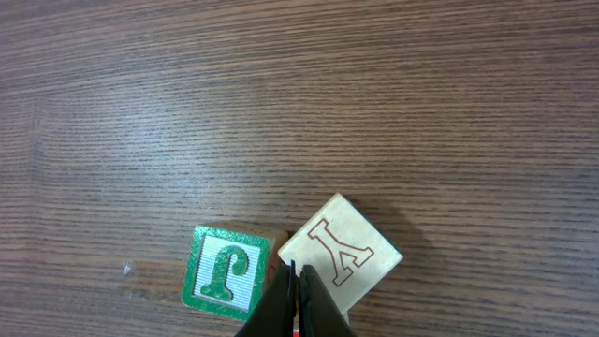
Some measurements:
**What depth does the camera see the surface at (204, 252) at in inches?**
4.3

**Quick one: depth of the surface at (69, 168) in inches?**
6.4

**How far off is the surface at (442, 78) from the surface at (331, 146) in inches?**
2.2

